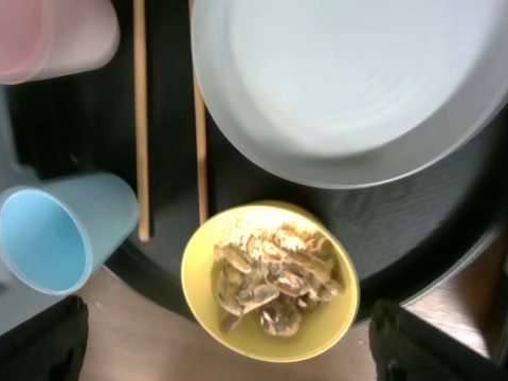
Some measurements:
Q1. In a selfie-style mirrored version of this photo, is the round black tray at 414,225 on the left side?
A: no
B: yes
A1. B: yes

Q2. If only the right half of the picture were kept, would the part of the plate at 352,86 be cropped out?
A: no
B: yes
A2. A: no

